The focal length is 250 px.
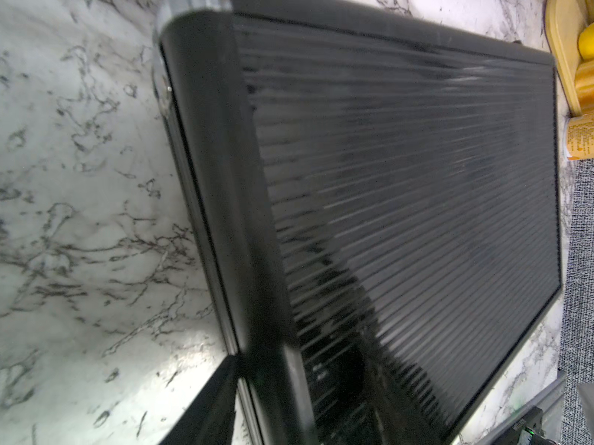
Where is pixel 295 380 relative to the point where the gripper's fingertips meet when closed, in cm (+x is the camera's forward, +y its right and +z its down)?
(-2.4, 0.1, -0.9)

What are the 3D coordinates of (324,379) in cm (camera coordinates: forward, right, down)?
(7.6, 0.8, 4.5)

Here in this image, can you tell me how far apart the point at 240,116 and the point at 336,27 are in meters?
0.04

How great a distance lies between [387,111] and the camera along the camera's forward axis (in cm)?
9.3

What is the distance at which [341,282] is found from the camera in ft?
0.27

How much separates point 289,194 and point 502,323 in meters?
0.16

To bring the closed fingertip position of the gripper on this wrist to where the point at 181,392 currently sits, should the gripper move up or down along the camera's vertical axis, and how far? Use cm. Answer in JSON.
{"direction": "down", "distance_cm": 2.0}

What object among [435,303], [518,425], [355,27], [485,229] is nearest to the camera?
[355,27]

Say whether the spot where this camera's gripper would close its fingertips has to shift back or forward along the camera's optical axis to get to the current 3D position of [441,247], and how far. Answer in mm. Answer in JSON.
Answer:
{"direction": "forward", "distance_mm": 20}

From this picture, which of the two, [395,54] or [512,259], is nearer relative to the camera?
[395,54]

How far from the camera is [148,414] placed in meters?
0.10

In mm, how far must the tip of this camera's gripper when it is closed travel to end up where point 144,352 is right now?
62

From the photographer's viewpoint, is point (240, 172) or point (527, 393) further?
point (527, 393)

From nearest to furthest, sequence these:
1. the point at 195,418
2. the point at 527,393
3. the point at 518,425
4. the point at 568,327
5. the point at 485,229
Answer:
1. the point at 195,418
2. the point at 485,229
3. the point at 518,425
4. the point at 527,393
5. the point at 568,327

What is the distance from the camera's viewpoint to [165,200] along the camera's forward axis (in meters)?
0.10

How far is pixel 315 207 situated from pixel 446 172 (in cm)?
7.5

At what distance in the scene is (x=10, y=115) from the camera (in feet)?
0.26

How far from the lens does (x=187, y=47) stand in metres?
0.06

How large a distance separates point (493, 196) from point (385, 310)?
0.329 ft

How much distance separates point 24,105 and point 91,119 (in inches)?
0.67

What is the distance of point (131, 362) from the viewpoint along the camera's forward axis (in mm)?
100

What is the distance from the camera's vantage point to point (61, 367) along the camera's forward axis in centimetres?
8.8

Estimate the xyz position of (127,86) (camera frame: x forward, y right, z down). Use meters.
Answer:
(0.094, -0.065, -0.049)

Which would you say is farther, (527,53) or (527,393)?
(527,393)

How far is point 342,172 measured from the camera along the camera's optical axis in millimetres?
83

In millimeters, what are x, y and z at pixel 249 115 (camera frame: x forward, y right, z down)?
(66, -13, -27)

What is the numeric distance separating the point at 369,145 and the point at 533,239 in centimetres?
16.4
